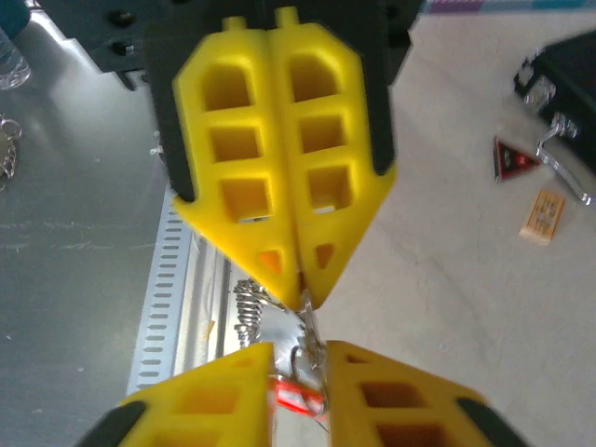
Looking at this photo, what's the depth of point column 78, row 98? In centimetres, please.
=> 51.7
Is point column 516, row 52 farther from the camera than point column 347, row 383, or is it the other way around?
=> point column 516, row 52
So how far away from us is point column 320, row 356 in this picture? In centimetres, please.
=> 9.1
What's the depth of point column 101, row 75 in this frame? In centimetres, please.
=> 53.8
Which is at a greater distance from the camera, point column 331, row 116 or point column 403, row 243?
=> point column 403, row 243
In three-dimensional space, how far apart are point column 403, row 243 and point column 78, row 98? In centimetres, please.
=> 48.6
